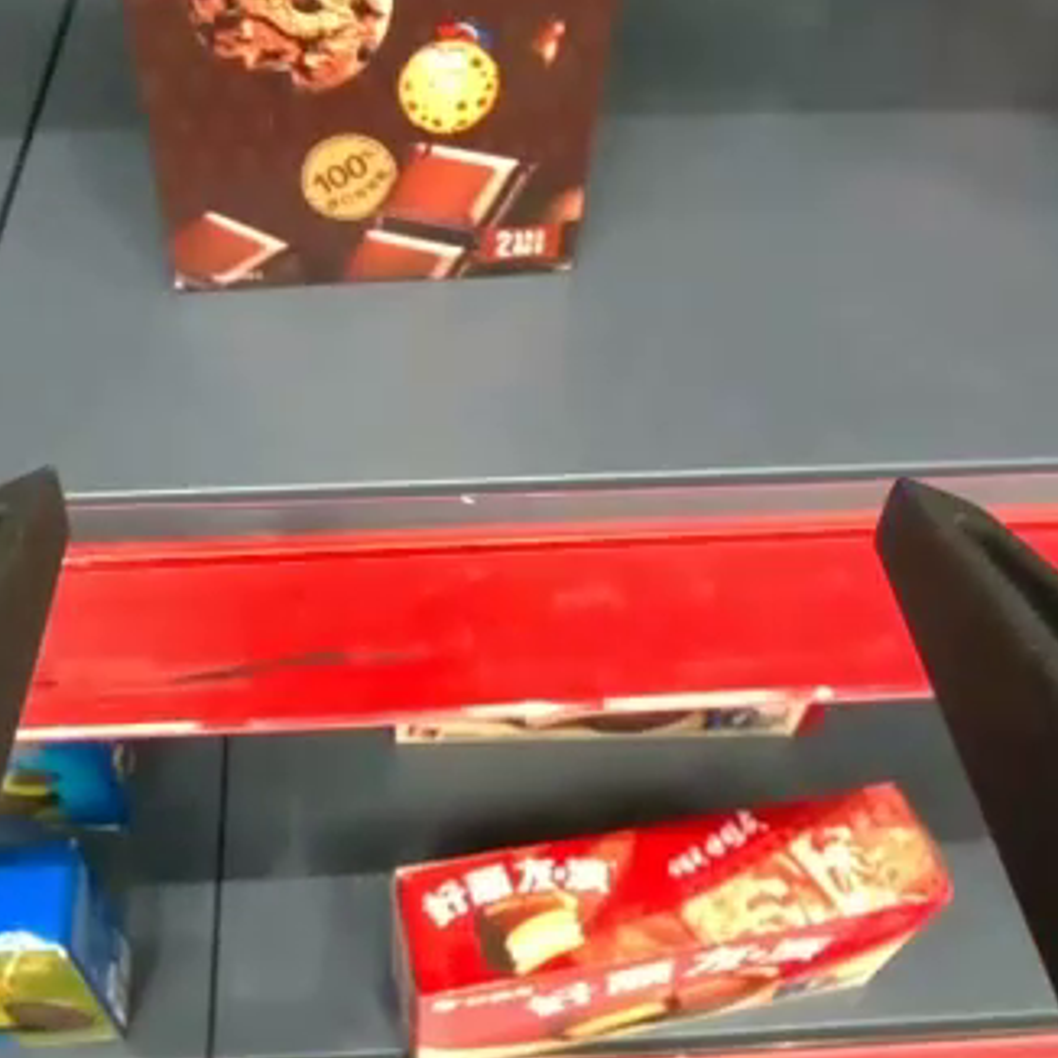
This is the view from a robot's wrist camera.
Tip to tip, the red box at <673, 913> measures about 9.1 inches.
Comparing the red box at <673, 913> and the brown cookie box at <368, 118>, the more distant object is the red box.
